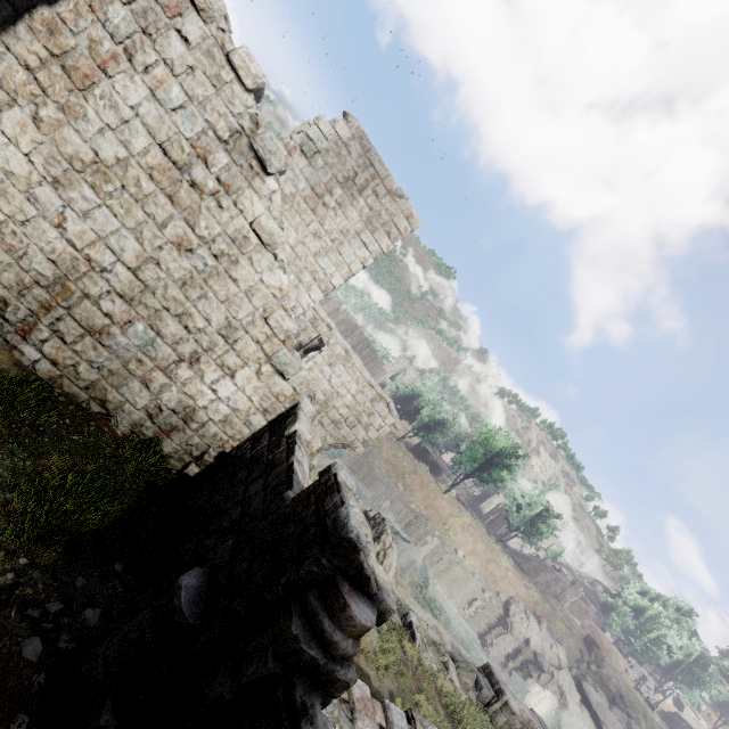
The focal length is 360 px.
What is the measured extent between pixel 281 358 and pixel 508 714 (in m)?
16.7

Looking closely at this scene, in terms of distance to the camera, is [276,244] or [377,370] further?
[377,370]

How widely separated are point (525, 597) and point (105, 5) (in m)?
56.5

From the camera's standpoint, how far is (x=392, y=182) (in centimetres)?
1221

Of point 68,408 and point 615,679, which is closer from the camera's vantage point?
point 68,408

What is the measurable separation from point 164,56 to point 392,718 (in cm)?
1181

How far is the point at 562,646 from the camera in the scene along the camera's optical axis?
40500 millimetres

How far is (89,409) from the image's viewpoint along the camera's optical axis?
7.58m

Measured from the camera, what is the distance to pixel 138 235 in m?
6.90

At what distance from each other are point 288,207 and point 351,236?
2.22m

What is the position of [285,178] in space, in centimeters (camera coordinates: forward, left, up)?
(1173, 255, 599)

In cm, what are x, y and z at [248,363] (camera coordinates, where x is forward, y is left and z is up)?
(816, 259, 1)

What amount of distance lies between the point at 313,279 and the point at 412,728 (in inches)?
450

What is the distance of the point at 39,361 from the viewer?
23.4ft

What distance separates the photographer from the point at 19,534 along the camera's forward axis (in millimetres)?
4918

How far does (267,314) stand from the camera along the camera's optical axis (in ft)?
26.0

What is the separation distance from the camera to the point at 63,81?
604 cm

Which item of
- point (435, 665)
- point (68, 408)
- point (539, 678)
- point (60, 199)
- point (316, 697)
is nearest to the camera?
point (316, 697)

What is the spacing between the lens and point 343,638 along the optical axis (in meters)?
3.61

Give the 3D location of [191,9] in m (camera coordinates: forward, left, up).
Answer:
(6.19, 2.93, 6.02)

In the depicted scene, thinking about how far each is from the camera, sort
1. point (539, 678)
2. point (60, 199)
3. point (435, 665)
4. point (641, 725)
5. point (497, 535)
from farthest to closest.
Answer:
point (497, 535)
point (641, 725)
point (539, 678)
point (435, 665)
point (60, 199)

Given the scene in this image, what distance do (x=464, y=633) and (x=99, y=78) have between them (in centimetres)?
4110
